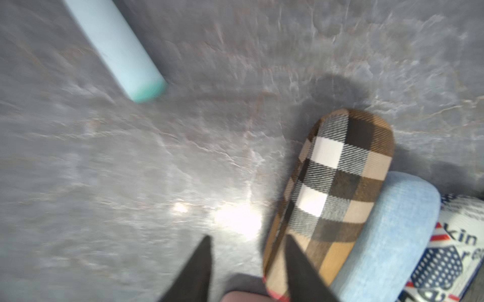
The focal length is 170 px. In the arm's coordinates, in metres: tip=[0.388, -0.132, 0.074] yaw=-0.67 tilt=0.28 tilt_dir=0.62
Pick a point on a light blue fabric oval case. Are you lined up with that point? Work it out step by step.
Light blue fabric oval case: pixel (387, 235)
Going straight down, the gripper lands at: (238, 195)
Gap right in the image ≈ 0.108 m
Gap up in the image ≈ -0.018 m
Image right, in the arm's axes = (cos(yaw), sin(yaw)) = (cos(-0.67), sin(-0.67)) = (0.784, -0.621)
Image up, in the arm's axes = (-sin(yaw), cos(yaw)) = (0.621, 0.784)
Move = gap right * image right + gap up * image up = 0.108 * (0.784, -0.621) + (-0.018) * (0.621, 0.784) = (0.073, -0.081) m
Target = tip + move = (0.388, -0.132) + (0.073, -0.081) = (0.461, -0.213) m
Length of the move = sqrt(0.073^2 + (-0.081)^2) = 0.109 m
Lined up (within 0.02 m)? 0.109 >= 0.02, so no
